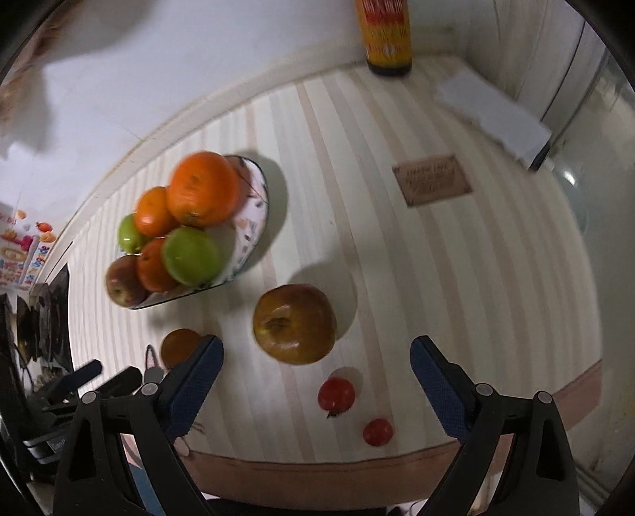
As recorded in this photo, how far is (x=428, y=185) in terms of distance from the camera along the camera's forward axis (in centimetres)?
21.1

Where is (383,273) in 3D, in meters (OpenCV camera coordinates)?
(0.060, 0.003, 0.209)

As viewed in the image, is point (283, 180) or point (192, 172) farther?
point (283, 180)

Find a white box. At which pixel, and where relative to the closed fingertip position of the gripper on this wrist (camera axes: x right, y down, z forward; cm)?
(492, 118), offset (20.2, -20.9, 5.6)

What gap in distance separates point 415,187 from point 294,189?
0.123 m

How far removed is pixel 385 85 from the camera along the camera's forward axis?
0.803 ft

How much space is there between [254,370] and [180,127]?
37.5 centimetres

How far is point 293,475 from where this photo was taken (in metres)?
0.191

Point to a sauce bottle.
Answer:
(383,35)

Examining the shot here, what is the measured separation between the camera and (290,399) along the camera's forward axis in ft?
0.688

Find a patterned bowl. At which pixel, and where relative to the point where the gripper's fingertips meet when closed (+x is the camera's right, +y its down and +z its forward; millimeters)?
(254, 222), offset (-62, -84, 108)

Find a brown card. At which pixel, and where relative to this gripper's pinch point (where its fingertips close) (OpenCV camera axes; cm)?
(432, 180), offset (11.4, -12.4, 8.1)

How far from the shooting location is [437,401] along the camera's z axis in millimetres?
76

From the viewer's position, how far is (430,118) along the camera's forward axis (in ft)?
0.726

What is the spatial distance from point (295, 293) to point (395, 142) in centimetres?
19.0

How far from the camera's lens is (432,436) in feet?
0.548

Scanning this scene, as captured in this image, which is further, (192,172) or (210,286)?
(210,286)

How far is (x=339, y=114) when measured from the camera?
252 mm

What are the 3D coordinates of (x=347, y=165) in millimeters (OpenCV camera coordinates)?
(33, -107, 237)

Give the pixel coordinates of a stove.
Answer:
(35, 317)

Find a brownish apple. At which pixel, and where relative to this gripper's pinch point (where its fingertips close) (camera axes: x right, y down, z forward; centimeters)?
(295,322), offset (-1.5, 0.0, 3.6)

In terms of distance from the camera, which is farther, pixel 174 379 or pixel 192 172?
pixel 192 172

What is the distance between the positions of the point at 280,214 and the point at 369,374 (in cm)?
17.6
